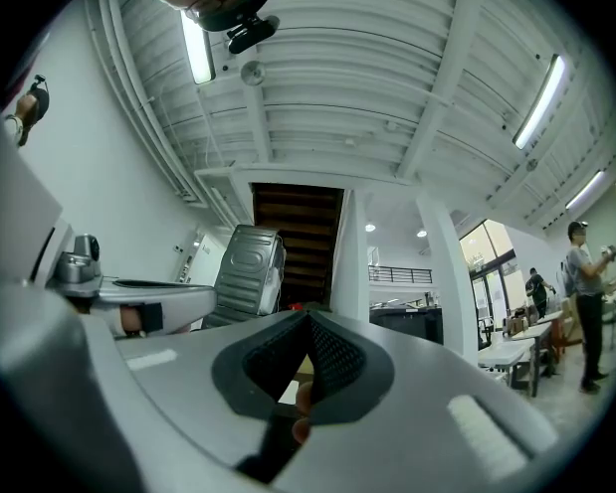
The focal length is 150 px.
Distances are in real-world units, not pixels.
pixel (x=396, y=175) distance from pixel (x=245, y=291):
2.1 m
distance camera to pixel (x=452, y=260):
1.1 m
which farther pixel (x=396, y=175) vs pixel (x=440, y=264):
Pixel (x=396, y=175)
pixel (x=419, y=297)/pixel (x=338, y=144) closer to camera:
Pixel (x=338, y=144)
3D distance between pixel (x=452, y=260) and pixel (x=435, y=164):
1.2 m
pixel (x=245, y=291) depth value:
1.2 m
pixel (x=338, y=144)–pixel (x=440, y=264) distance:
1.7 m
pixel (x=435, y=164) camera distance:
1.4 m
